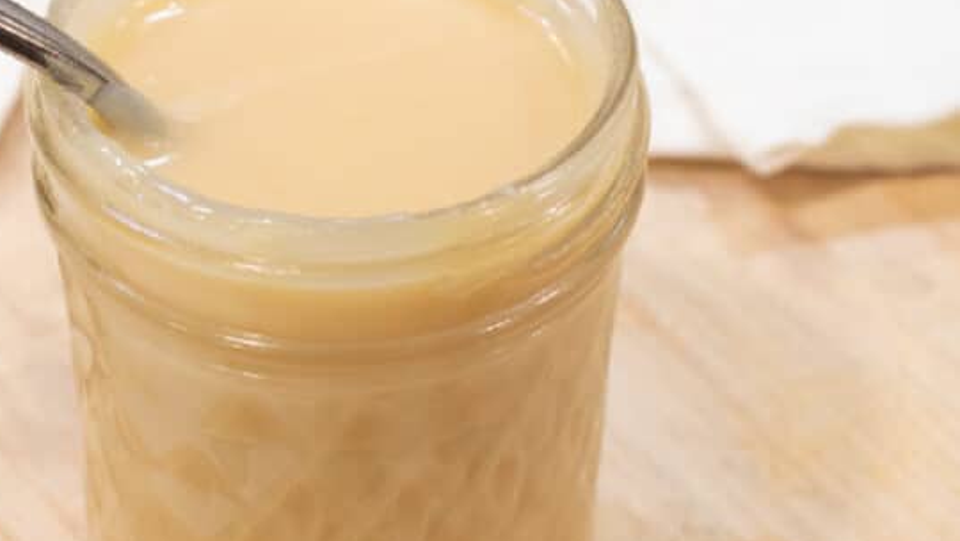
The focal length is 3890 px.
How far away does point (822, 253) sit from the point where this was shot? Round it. Roughly 57 centimeters.
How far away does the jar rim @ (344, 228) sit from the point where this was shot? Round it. Roughly 44 centimeters.
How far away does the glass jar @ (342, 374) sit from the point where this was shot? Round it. Roughly 45 centimeters.
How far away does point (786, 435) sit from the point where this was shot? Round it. Roughly 54 centimeters.
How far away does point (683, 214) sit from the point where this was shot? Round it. Roughly 58 centimeters.
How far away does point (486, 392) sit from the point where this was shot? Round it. Roughly 46 centimeters.
